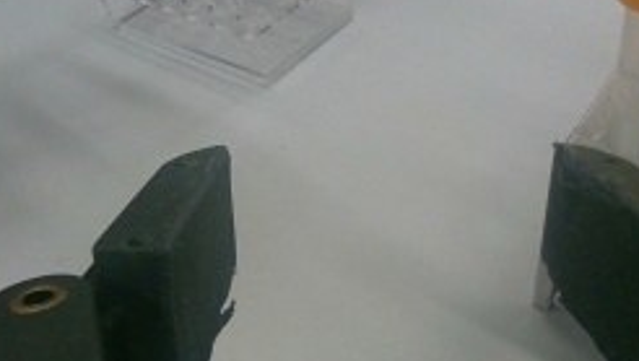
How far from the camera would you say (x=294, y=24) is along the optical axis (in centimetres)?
35.5

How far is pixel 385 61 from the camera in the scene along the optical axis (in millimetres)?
319

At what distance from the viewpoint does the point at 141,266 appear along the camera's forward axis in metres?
0.072

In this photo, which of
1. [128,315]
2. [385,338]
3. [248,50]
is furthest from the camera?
[248,50]

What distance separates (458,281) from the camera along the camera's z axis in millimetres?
210

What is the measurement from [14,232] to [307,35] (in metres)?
0.192

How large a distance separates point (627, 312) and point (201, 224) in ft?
0.205

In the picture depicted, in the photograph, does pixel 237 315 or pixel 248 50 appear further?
pixel 248 50

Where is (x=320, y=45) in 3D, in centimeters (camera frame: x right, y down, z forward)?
(0.1, -8.1, 34.2)

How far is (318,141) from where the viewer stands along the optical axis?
0.281m

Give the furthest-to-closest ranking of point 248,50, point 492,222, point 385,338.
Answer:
1. point 248,50
2. point 492,222
3. point 385,338

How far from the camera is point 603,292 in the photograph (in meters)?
0.083

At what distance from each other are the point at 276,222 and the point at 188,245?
169 mm

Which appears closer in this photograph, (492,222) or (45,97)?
(492,222)

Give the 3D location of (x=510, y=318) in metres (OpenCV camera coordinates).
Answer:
(0.068, 0.049, 0.195)

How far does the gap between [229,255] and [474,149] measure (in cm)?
18.3

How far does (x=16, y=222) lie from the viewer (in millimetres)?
278

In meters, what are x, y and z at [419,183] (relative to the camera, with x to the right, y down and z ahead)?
(0.045, 0.001, 0.249)

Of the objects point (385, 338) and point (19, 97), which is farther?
point (19, 97)

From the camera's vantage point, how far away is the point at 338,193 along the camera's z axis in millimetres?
253

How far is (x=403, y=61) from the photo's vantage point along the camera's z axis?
0.316 meters

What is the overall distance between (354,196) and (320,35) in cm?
13.1

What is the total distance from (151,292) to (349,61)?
269 millimetres
